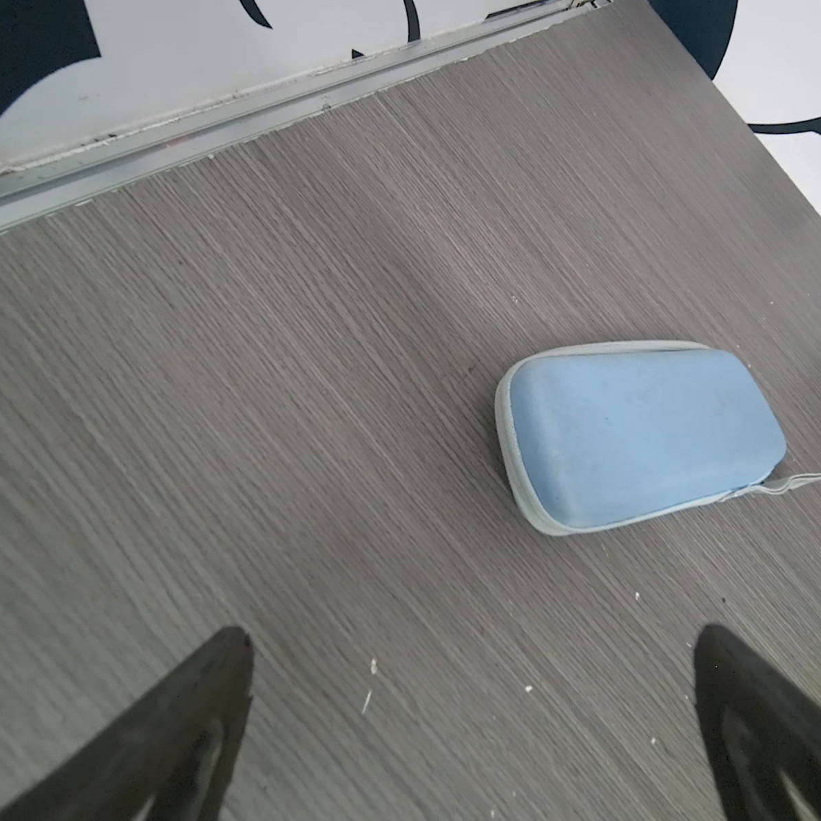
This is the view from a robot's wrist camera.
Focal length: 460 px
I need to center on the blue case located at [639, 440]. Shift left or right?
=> right
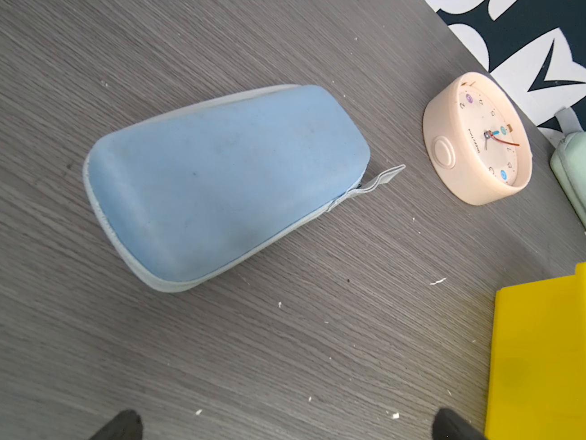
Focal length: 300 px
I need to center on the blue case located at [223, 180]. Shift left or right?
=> left
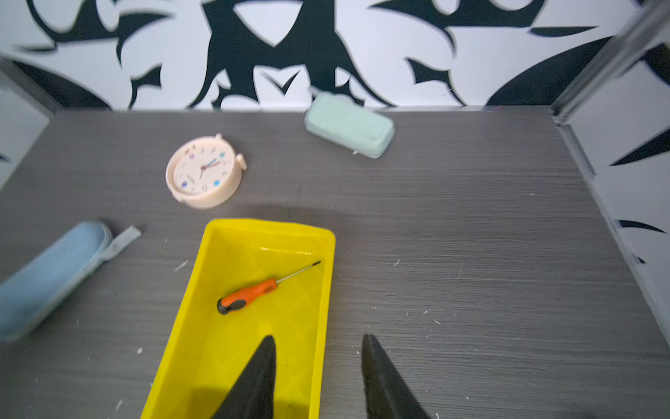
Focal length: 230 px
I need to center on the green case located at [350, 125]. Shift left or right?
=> right
